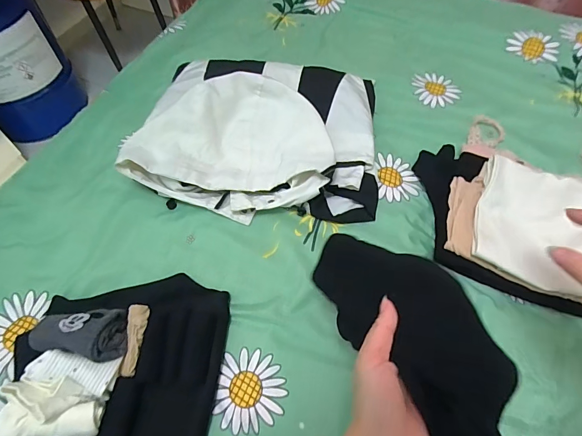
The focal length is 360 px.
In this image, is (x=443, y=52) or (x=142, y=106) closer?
(x=142, y=106)

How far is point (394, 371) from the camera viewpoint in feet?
0.943

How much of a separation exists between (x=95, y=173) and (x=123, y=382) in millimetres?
338

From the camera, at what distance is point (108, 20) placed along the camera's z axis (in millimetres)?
1687

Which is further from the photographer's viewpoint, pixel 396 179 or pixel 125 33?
pixel 125 33

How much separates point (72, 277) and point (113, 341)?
0.140 metres

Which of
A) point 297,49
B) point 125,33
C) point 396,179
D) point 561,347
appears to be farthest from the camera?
point 125,33

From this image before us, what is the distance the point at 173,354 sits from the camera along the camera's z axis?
410 mm

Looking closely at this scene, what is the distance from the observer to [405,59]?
73.7 cm

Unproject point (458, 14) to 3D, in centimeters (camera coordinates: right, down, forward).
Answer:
(36.4, -44.5, 80.7)

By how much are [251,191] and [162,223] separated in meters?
0.140

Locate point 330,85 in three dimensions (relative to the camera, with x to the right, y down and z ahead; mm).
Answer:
(68, -231, 634)

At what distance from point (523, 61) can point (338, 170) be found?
48.6 cm

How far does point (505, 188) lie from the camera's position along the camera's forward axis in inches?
20.29

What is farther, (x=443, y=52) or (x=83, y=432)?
(x=443, y=52)

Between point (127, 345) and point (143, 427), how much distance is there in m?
0.086

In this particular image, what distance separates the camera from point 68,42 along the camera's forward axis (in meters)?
1.504

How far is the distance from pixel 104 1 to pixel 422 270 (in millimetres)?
1933

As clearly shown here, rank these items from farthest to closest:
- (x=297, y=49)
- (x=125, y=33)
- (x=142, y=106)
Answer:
(x=125, y=33)
(x=297, y=49)
(x=142, y=106)

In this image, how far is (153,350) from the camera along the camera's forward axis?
0.407 meters

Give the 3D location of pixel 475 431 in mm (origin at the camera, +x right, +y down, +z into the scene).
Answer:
(136, 159, 274)

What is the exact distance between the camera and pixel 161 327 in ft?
1.379

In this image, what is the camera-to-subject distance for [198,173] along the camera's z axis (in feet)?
1.763
